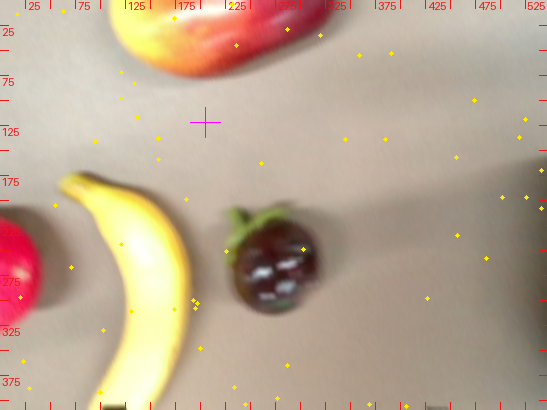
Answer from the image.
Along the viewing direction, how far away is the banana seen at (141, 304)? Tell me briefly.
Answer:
It's roughly 32.0 cm from the lens.
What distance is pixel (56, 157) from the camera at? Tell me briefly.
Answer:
About 33.5 cm from the camera.
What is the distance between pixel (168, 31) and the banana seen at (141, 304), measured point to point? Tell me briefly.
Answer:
Looks like 16.4 cm.
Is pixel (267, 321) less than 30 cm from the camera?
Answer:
No
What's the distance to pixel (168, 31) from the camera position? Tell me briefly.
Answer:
Somewhere near 26.7 cm.
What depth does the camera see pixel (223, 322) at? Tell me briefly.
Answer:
About 35.9 cm.
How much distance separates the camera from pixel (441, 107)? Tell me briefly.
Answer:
Depth: 31.7 cm.
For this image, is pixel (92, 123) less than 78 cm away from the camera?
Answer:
Yes
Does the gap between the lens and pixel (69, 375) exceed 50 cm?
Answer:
No
